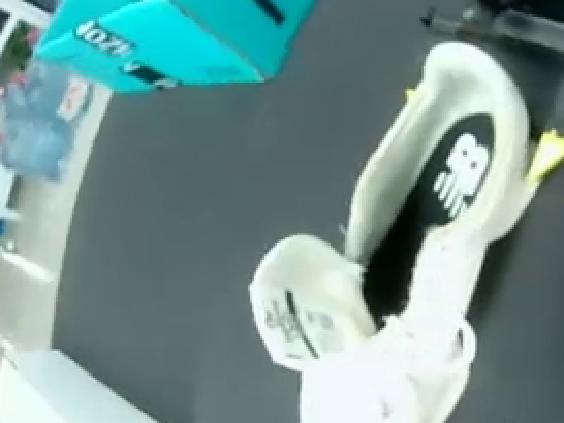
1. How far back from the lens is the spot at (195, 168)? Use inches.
18.1 in
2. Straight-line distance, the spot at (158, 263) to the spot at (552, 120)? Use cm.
38.9 cm
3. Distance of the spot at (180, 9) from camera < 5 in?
nope
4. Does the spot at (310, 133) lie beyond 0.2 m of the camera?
yep
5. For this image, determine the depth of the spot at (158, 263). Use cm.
45.8 cm
